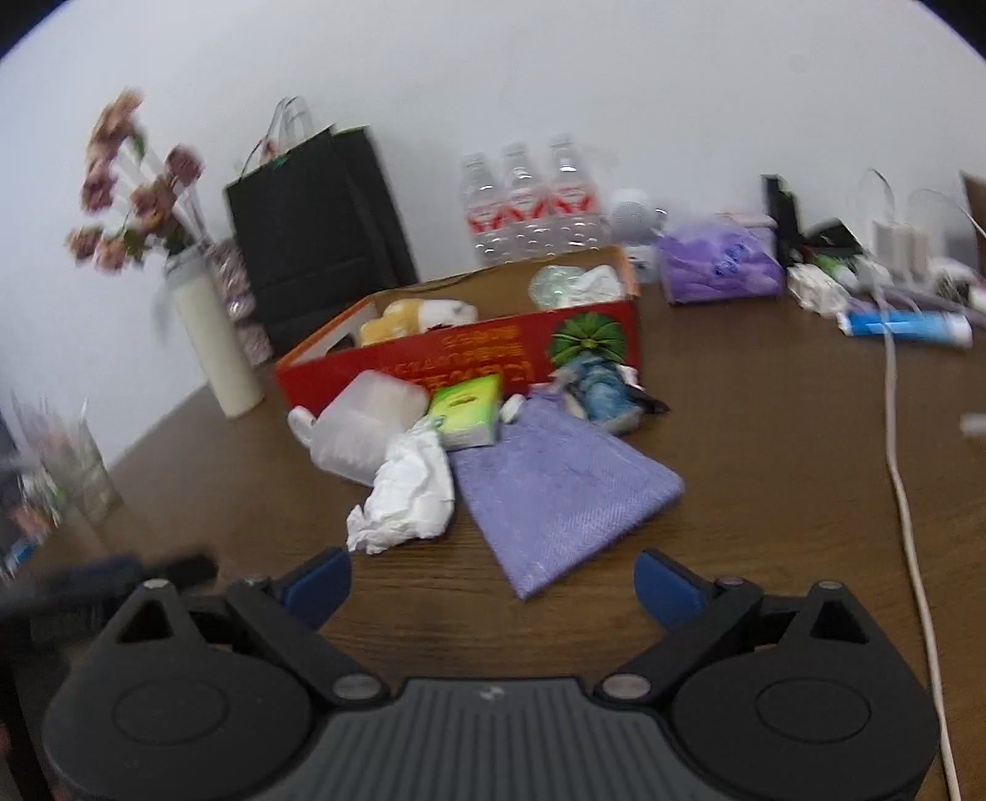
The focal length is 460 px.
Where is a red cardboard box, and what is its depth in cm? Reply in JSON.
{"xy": [515, 340], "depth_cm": 33.2}
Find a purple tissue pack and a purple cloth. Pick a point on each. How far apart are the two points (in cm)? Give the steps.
Purple tissue pack: pixel (713, 260), depth ≈ 43.5 cm
Purple cloth: pixel (559, 488), depth ≈ 23.4 cm
Gap across the image ≈ 30.7 cm
Depth gap = 43.5 - 23.4 = 20.1 cm
Total distance = √(gap across the image² + depth gap²) = √(30.7² + 20.1²) = 36.7 cm
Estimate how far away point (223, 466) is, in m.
0.415
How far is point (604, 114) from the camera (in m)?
0.511
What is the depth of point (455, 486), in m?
0.284
